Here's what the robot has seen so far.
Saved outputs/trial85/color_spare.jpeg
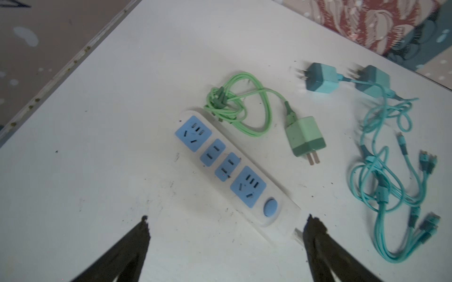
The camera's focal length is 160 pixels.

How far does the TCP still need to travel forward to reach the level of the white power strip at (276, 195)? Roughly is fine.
3 inches

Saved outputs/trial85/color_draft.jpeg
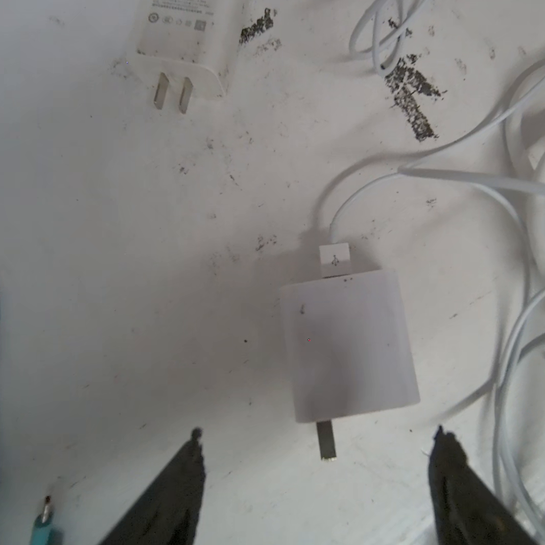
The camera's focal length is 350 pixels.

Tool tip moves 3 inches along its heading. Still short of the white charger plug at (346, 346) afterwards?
No

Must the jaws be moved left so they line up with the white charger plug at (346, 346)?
No

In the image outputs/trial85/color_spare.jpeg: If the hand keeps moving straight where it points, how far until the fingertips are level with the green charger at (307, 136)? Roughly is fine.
5 inches

